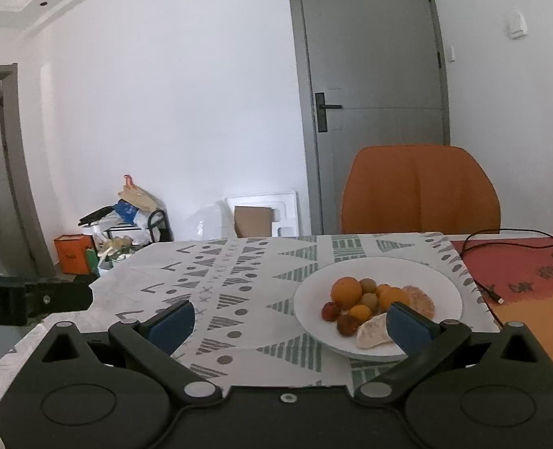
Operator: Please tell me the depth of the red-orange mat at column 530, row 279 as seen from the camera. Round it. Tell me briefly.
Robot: Looks like 14 inches.
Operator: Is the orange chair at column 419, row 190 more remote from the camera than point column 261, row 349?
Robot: Yes
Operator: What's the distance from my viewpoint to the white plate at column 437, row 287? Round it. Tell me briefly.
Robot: 13 inches or so.
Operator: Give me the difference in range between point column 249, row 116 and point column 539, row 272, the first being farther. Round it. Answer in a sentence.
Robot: Point column 249, row 116 is farther by 54 inches.
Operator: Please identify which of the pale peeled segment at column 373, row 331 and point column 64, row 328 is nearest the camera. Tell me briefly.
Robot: Closer: point column 64, row 328
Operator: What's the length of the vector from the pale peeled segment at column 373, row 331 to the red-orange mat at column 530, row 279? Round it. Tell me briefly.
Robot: About 12 inches, straight-line.
